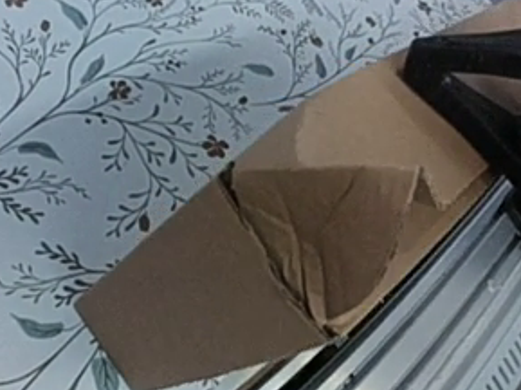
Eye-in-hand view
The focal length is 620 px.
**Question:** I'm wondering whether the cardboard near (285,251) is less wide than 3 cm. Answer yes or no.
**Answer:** no

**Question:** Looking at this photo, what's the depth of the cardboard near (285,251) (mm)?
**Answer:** 174 mm

